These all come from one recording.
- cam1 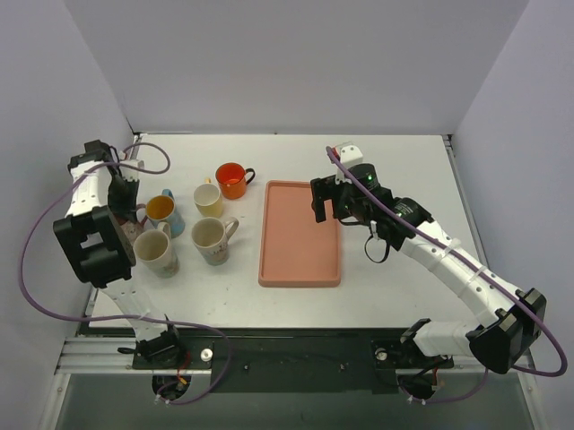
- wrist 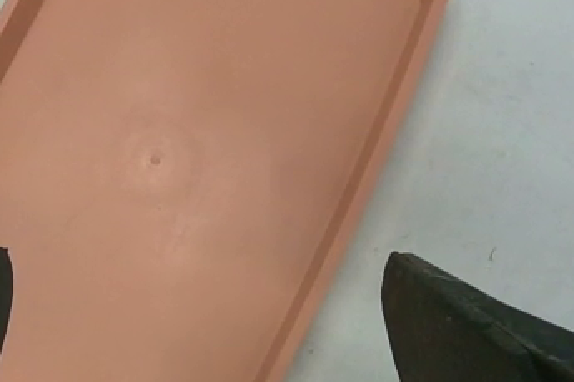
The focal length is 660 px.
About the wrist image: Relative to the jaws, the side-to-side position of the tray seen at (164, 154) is 0.9 inches left.
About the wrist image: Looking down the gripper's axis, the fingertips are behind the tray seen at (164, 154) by 6.9 inches.
